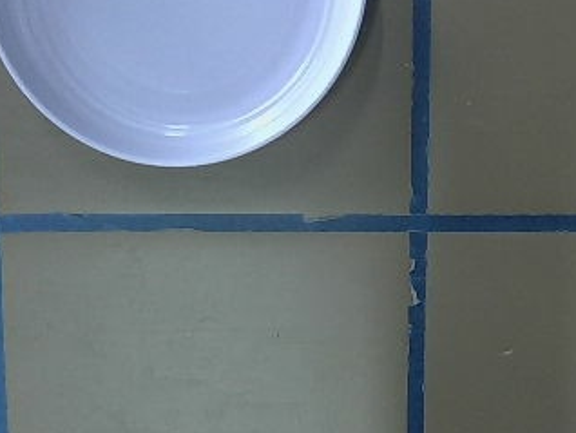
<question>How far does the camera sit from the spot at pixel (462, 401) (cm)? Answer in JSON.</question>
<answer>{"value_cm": 47.1}</answer>
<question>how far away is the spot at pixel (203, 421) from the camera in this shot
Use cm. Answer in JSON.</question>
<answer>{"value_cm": 48.4}</answer>
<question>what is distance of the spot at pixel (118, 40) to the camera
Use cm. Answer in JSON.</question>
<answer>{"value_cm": 47.1}</answer>
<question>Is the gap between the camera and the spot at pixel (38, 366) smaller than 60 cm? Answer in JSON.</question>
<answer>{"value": true}</answer>
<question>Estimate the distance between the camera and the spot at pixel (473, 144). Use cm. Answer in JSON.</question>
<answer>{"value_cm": 46.3}</answer>
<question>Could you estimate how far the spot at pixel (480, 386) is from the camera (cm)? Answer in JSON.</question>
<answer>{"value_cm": 47.0}</answer>
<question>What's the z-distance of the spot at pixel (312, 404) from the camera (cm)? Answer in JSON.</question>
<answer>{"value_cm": 47.8}</answer>
